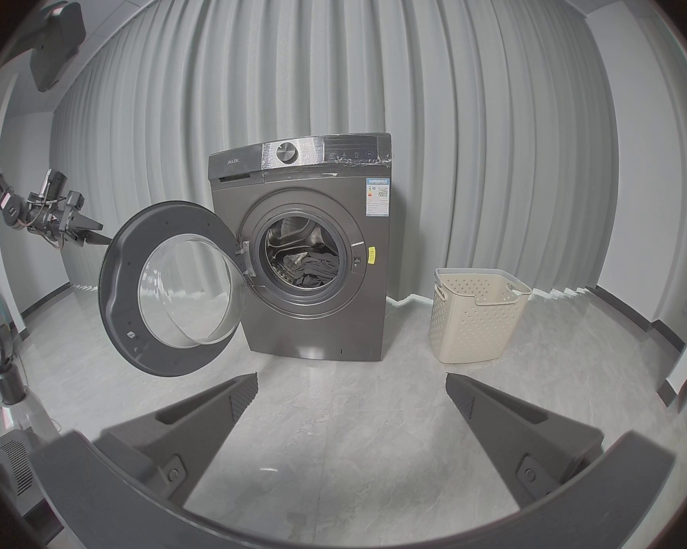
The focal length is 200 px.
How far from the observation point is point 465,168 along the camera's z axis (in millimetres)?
948

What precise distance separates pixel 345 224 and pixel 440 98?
960 millimetres

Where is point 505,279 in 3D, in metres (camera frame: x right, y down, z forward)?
(0.754, 0.023, 0.783)

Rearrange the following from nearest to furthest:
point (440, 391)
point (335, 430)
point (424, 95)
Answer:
point (335, 430) → point (440, 391) → point (424, 95)

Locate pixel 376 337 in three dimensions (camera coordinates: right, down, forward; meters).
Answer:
(0.125, 0.243, 0.750)

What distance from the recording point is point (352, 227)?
23.61 inches

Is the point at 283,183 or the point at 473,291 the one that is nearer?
the point at 283,183

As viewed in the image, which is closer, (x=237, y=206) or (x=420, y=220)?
(x=237, y=206)

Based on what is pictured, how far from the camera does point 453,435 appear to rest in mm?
485

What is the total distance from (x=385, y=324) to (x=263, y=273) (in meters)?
0.69

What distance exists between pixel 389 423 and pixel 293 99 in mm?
1489

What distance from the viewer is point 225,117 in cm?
87.6

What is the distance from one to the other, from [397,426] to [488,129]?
1498mm

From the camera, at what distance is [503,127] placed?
0.80 metres

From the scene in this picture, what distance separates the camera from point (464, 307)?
0.65m

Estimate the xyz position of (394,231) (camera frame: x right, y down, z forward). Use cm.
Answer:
(29.0, -24.3, 110.6)

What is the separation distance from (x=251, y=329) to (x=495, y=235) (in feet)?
4.76

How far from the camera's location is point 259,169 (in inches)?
21.09

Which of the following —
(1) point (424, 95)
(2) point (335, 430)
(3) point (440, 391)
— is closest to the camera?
(2) point (335, 430)

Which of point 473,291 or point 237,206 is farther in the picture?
point 473,291

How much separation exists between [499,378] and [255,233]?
3.613 feet

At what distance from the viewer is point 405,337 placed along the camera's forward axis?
0.96m

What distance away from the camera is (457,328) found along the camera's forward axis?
0.69m
